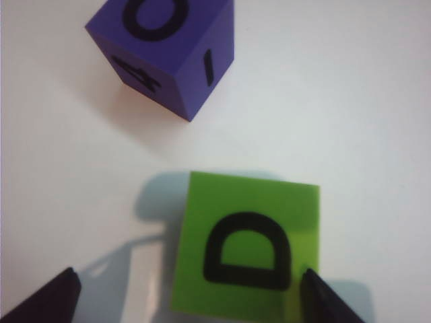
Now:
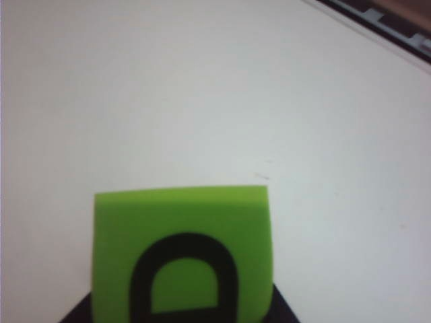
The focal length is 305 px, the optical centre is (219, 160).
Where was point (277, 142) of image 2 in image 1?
out of view
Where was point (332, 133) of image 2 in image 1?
out of view
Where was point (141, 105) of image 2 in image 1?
out of view
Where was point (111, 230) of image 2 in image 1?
moved
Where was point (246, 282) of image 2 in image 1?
moved
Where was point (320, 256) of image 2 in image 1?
[361, 33]
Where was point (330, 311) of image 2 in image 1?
[376, 93]
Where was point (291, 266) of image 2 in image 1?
[322, 48]
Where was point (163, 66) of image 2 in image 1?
out of view
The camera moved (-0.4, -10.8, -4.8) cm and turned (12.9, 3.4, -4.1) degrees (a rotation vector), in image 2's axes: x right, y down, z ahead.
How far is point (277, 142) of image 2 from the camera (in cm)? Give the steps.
Same point in image 1: out of view, so can't triangulate
Depth by eye ≈ 31.0 cm
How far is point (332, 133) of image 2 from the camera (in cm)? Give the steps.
Same point in image 1: out of view, so can't triangulate
Depth by eye ≈ 31.8 cm
